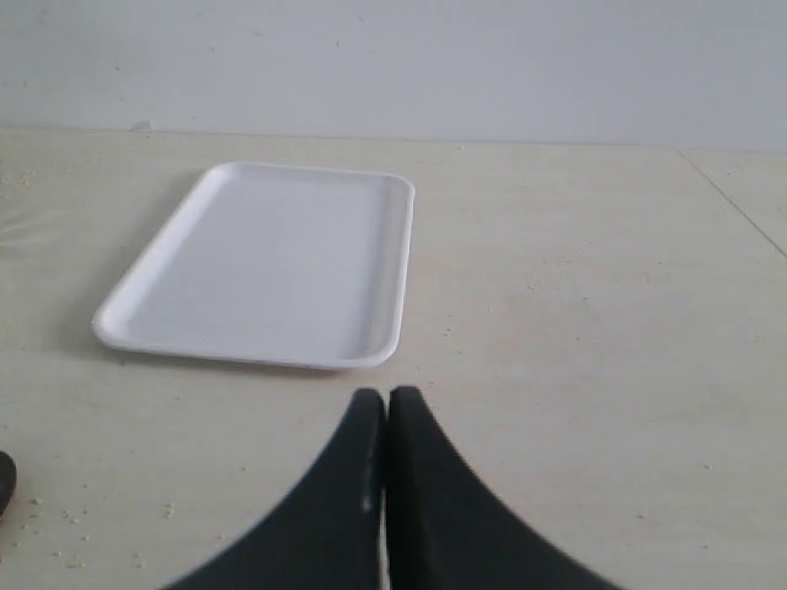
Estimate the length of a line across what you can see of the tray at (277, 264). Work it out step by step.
Physical size: about 19.8 cm
Edges: (143, 252), (405, 275)
Size in the image = sqrt((405 - 143)^2 + (275 - 252)^2) = 263 px
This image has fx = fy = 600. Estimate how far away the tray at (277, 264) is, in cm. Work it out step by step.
Depth = focal length * physical size / size in the image = 600 * 19.8 / 263 = 45.2 cm
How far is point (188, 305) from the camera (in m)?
0.421
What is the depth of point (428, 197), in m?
0.573
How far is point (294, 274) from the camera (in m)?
0.456
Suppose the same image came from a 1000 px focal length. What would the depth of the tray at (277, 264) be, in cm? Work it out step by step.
Depth = focal length * physical size / size in the image = 1000 * 19.8 / 263 = 75.3 cm
